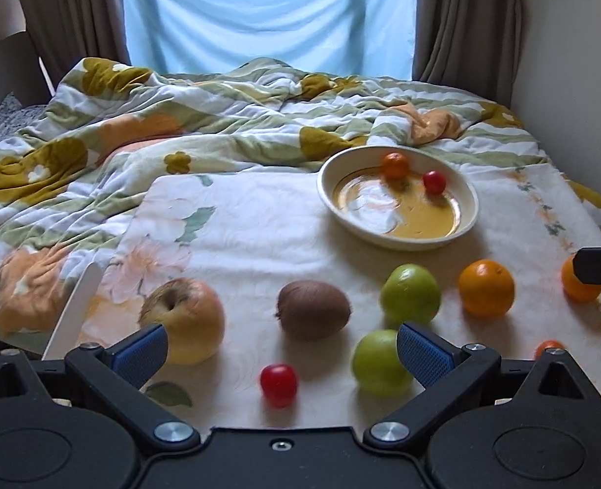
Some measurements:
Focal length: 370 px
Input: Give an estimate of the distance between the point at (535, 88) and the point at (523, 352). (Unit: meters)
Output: 1.250 m
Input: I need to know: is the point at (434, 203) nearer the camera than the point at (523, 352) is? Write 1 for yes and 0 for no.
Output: 0
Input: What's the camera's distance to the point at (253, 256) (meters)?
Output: 0.376 m
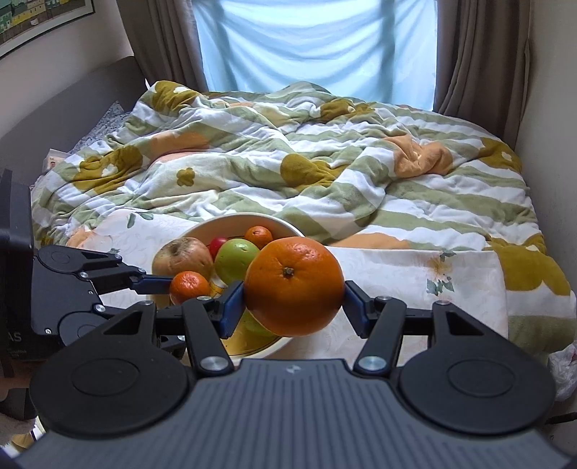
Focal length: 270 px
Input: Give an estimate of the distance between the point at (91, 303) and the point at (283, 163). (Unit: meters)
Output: 0.617 m
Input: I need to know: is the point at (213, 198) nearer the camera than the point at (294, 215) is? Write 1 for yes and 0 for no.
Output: 0
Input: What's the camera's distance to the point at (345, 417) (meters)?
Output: 0.039 m
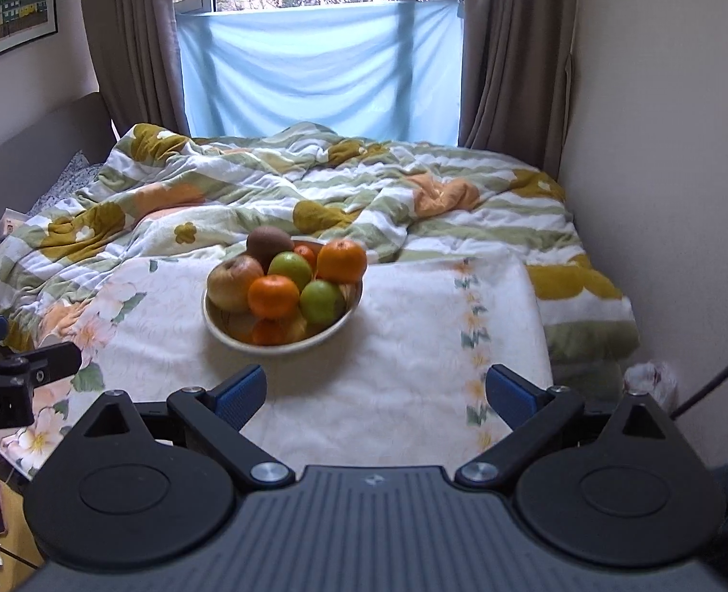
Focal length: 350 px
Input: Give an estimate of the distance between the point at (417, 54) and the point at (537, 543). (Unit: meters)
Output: 1.590 m
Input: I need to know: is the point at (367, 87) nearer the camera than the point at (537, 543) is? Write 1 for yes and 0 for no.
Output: 0
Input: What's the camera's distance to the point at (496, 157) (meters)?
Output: 1.188 m
